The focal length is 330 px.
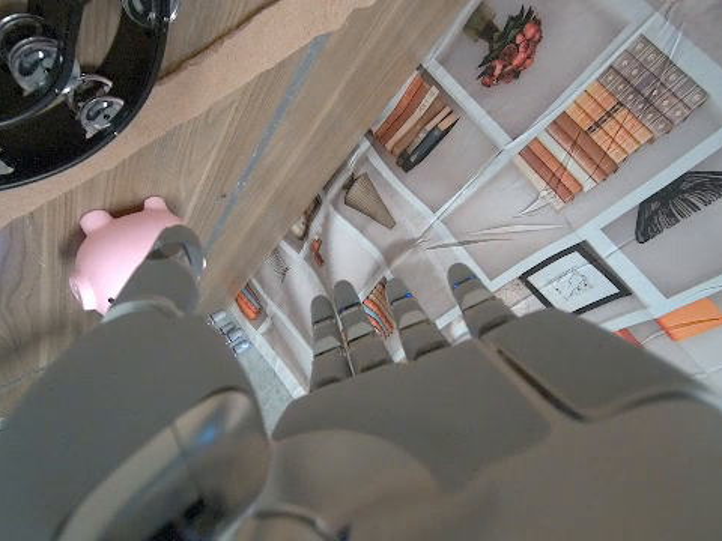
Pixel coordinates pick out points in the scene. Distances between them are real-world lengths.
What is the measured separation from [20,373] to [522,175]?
2.950 ft

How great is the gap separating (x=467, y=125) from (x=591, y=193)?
0.675 ft

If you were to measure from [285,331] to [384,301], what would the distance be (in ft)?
1.259

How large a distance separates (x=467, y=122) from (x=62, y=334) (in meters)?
0.750

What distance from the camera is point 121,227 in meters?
0.353

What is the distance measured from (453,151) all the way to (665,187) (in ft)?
0.920

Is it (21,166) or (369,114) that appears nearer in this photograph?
(21,166)

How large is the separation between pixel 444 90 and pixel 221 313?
2.917 ft

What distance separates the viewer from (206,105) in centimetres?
33.9

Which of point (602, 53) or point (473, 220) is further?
point (473, 220)

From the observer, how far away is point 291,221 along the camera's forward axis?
81.4 cm

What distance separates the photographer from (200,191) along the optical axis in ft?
1.495

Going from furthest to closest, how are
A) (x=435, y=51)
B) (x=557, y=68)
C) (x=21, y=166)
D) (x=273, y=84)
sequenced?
(x=435, y=51) > (x=557, y=68) > (x=273, y=84) > (x=21, y=166)

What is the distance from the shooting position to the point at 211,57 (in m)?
0.292

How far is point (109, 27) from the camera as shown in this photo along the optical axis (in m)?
0.224

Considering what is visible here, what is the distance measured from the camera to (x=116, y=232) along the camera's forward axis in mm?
349

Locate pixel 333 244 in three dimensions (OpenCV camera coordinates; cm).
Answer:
(-7.0, -5.7, 79.4)

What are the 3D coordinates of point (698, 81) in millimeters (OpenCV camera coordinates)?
(393, -203, 444)

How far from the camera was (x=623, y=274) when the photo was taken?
1.747 feet

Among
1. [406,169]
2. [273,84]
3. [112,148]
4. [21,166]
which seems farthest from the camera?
[406,169]

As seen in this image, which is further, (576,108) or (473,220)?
(473,220)

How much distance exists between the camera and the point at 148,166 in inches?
13.81

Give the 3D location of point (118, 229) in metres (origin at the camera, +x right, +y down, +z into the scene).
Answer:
(-0.274, -0.043, 0.350)
